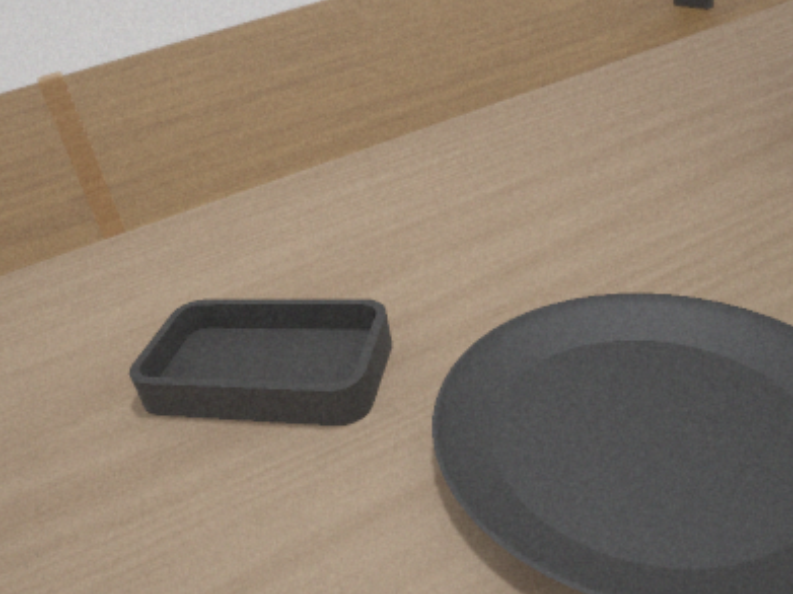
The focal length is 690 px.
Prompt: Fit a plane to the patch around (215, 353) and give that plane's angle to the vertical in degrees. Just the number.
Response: 90

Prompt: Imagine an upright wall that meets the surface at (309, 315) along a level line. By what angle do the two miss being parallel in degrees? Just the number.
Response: 2

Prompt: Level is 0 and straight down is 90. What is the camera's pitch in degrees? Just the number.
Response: 33

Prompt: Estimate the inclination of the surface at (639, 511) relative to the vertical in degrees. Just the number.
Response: 90

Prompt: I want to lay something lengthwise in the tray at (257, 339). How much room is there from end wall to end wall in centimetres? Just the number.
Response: 9.9

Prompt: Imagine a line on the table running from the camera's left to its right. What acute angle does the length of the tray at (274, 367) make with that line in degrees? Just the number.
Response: 12

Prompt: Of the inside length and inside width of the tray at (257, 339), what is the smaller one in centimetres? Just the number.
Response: 5.3

